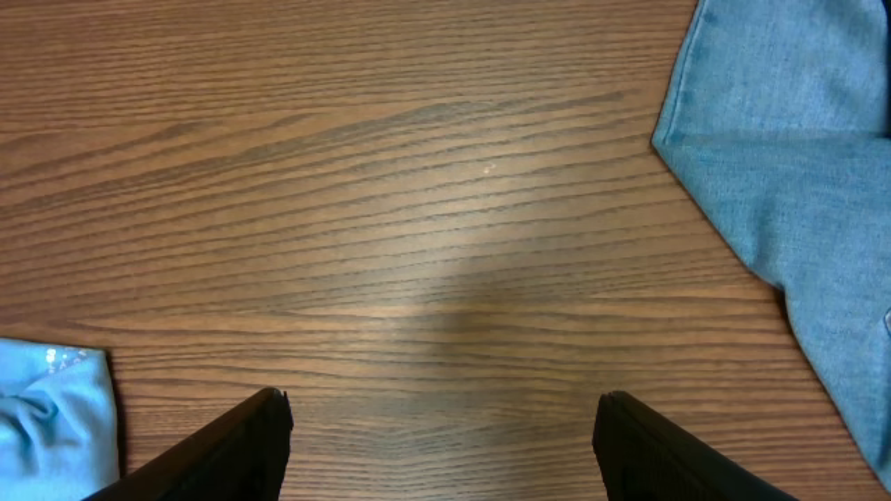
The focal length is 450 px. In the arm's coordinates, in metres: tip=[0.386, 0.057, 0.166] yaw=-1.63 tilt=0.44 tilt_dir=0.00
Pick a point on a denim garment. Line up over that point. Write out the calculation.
Denim garment: at (771, 141)
Where the gripper would land: (451, 310)
Gap right in the picture ≈ 0.180 m
Gap up in the picture ≈ 0.099 m
Picture right, in the arm's axes = (cos(yaw), sin(yaw)) = (cos(-1.63), sin(-1.63)) = (-0.059, -0.998)
Picture up, in the arm's axes = (-sin(yaw), cos(yaw)) = (0.998, -0.059)
Move = gap right · picture right + gap up · picture up = 0.180 · (-0.059, -0.998) + 0.099 · (0.998, -0.059) = (0.088, -0.185) m
Target = tip + move = (0.386, 0.057) + (0.088, -0.185) = (0.474, -0.128) m
Length of the move = √(0.088² + (-0.185)²) = 0.205 m
Lined up to begin with (within 0.02 m)? 0.205 ≥ 0.02, so no
